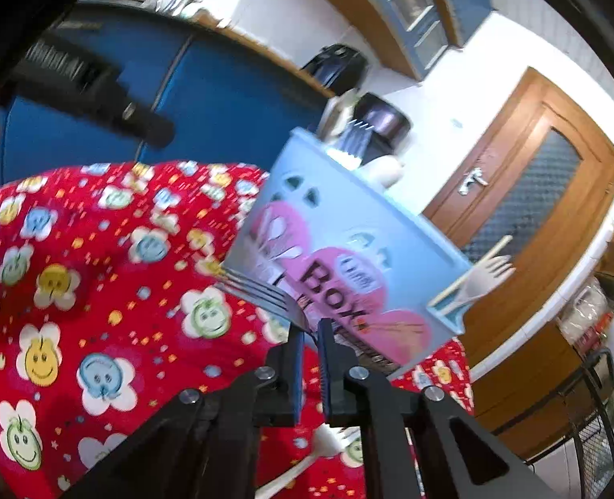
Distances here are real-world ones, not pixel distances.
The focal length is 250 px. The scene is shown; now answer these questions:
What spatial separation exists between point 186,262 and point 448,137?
1443 mm

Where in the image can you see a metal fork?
(264, 294)

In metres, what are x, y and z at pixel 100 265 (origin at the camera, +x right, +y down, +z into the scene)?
(-0.150, 0.009, 0.132)

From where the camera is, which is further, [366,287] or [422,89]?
[422,89]

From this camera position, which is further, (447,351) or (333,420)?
(447,351)

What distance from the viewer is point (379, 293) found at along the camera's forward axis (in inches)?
6.09

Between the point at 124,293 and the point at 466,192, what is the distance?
138.3cm

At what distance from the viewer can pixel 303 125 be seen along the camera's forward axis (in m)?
0.716

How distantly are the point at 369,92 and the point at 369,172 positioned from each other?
1182mm

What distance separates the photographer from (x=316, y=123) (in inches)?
29.06

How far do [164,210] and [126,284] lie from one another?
11.9 cm

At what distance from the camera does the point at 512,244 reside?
937 millimetres

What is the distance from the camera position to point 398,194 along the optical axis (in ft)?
4.362

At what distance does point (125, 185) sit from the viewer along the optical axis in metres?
0.205

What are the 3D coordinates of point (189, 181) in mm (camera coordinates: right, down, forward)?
(-159, -94, 297)

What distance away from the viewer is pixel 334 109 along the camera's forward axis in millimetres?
191

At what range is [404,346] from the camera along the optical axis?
16.2cm

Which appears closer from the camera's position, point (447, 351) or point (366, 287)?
point (366, 287)
